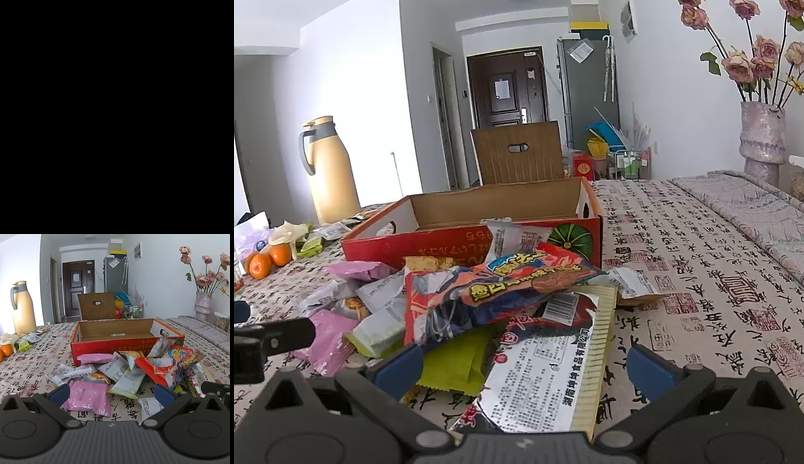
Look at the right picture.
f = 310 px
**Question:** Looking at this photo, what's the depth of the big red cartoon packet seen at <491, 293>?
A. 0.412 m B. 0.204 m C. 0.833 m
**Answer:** B

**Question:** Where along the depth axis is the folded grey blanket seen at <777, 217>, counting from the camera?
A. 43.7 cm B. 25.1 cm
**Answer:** A

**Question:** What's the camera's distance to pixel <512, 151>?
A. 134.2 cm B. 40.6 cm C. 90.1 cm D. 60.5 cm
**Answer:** A

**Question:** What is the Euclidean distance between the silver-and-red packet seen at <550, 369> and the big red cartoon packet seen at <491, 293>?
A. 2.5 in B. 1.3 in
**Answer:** A

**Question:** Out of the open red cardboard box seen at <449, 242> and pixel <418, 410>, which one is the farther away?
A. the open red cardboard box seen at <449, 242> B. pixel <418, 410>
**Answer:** A

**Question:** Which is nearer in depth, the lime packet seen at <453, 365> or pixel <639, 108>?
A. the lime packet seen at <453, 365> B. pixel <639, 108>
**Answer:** A

